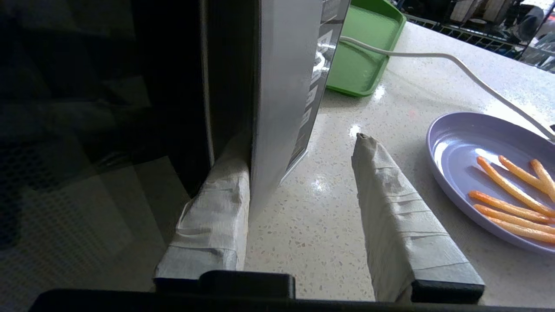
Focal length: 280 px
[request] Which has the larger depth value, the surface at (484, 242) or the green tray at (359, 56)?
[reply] green tray at (359, 56)
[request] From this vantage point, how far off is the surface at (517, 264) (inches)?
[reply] 10.1
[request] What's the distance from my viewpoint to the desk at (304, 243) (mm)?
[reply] 234
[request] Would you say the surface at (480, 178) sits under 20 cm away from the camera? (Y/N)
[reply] N
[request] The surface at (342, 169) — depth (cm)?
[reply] 29.5
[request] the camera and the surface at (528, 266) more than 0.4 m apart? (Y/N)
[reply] N
